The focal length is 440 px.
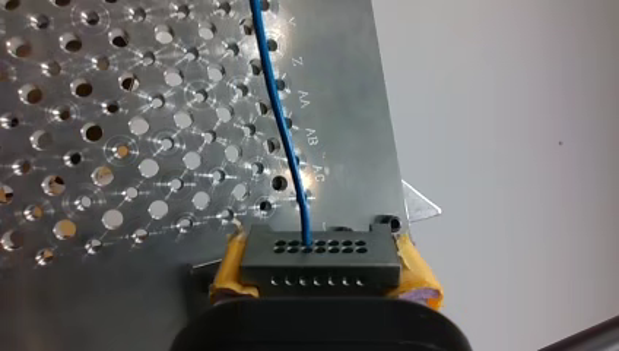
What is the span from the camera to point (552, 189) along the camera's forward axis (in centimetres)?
110.8

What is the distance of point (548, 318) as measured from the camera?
1.095 meters

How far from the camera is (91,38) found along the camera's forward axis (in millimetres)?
196

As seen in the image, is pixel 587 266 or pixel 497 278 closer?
pixel 497 278

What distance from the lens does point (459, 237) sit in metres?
1.007

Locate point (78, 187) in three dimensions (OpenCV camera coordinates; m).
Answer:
(-0.103, 0.000, 0.196)

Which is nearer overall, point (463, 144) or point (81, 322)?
point (81, 322)

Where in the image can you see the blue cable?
(282, 126)

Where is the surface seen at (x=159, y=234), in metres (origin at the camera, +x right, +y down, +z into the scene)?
(-0.071, 0.022, 0.208)

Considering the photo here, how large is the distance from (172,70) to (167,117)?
0.073 ft

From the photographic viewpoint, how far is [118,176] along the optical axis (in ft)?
0.660

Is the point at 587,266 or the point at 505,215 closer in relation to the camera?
the point at 505,215

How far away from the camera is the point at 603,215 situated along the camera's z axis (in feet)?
3.846

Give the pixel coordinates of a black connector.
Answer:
[321,256]

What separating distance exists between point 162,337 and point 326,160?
0.119 m

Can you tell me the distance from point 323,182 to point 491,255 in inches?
36.05

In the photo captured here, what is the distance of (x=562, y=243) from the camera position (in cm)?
111.4

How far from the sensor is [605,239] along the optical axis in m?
1.173

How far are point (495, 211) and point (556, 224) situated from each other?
0.649 ft
